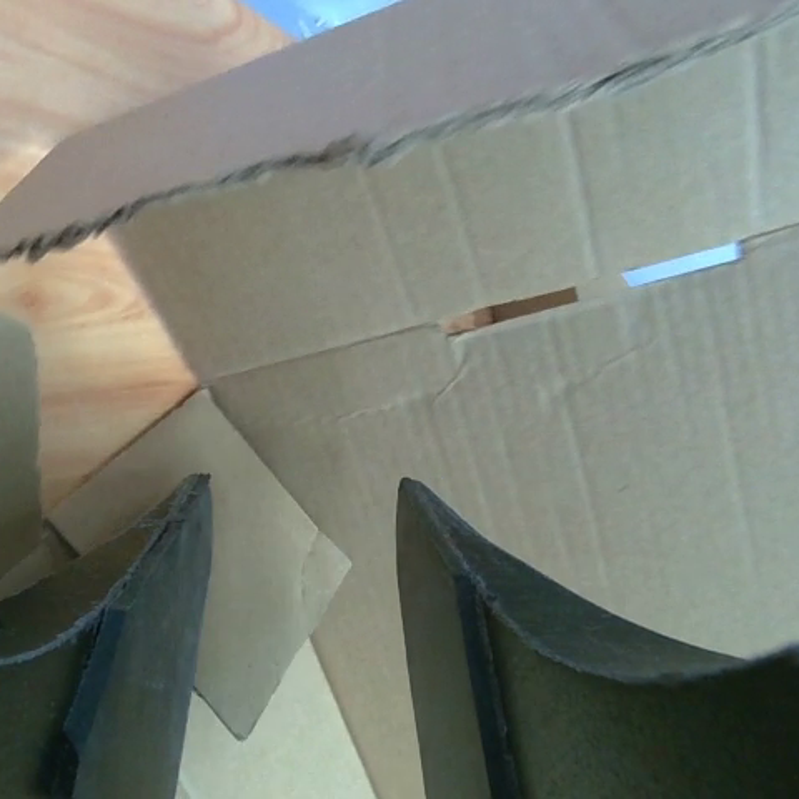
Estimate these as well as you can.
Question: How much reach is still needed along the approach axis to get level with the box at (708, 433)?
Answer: 0.9 centimeters

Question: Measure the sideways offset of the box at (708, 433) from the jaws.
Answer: 8.5 centimeters to the right

